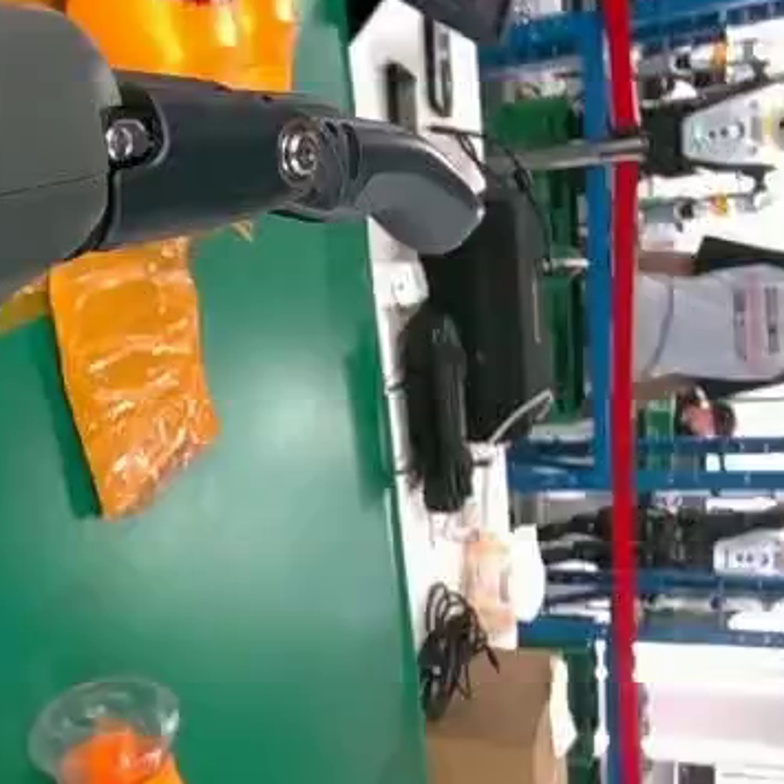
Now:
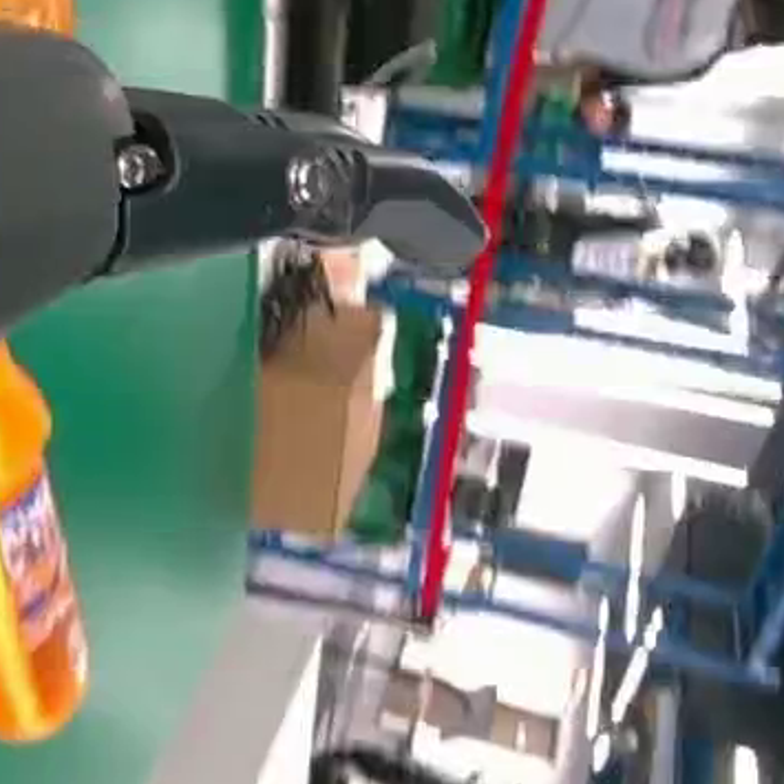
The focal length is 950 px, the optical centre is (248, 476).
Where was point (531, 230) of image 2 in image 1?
[662, 539]
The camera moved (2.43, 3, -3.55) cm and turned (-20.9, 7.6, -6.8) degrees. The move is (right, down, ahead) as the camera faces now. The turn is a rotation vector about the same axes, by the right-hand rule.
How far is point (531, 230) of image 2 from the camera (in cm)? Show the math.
Same point in image 1: (662, 539)
Lens distortion: small
Corrected for the turn = (662, 539) rotated by (20.9, -7.6, 6.8) degrees = (540, 231)
Shift in x = 540 - 531 = 9 px, too small to triangulate
Estimated depth ≈ 340.3 cm
